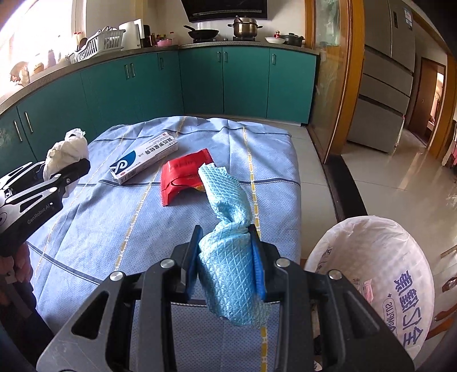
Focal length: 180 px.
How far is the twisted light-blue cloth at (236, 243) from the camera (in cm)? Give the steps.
Real span ~ 3.5 cm
Edge pixels: (198, 250), (259, 240)
Apparent span = sqrt((259 - 198)**2 + (250 - 240)**2) = 62 px
Depth = focal length * real span / apparent span = 180 * 3.5 / 62 = 10.2 cm
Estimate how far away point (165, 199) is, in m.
0.22
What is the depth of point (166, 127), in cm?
38.3
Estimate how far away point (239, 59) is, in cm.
126.4
